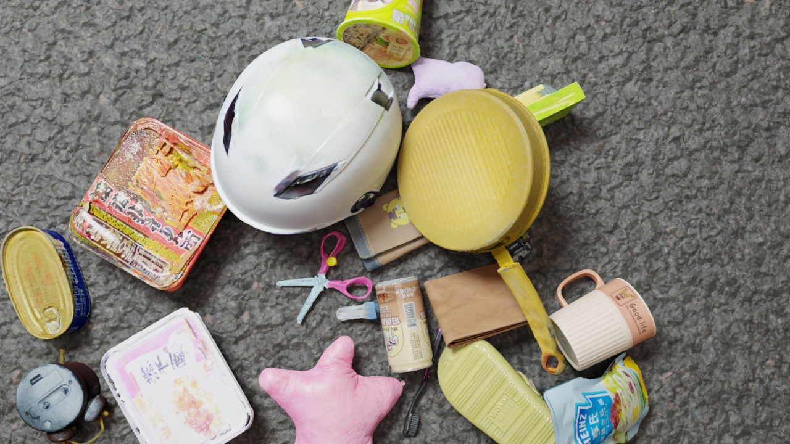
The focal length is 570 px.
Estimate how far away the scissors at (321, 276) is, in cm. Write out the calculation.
Edges: (297, 323), (371, 280)
True span across the view ≈ 11.4 cm
Apparent span = sqrt((371 - 297)^2 + (323 - 280)^2) = 86 px
Distance = focal length * true span / apparent span = 570 * 11.4 / 86 = 75.6 cm
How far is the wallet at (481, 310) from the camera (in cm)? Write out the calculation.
Edges: (435, 316), (510, 291)
True span across the view ≈ 10.3 cm
Apparent span = sqrt((510 - 435)^2 + (316 - 291)^2) = 79 px
Distance = focal length * true span / apparent span = 570 * 10.3 / 79 = 74.3 cm
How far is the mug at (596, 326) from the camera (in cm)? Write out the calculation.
Edges: (558, 346), (647, 304)
True span across the view ≈ 12.8 cm
Apparent span = sqrt((647 - 558)^2 + (346 - 304)^2) = 98 px
Distance = focal length * true span / apparent span = 570 * 12.8 / 98 = 74.4 cm
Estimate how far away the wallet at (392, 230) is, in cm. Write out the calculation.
Edges: (355, 247), (408, 217)
True span across the view ≈ 8.2 cm
Apparent span = sqrt((408 - 355)^2 + (247 - 217)^2) = 61 px
Distance = focal length * true span / apparent span = 570 * 8.2 / 61 = 76.6 cm
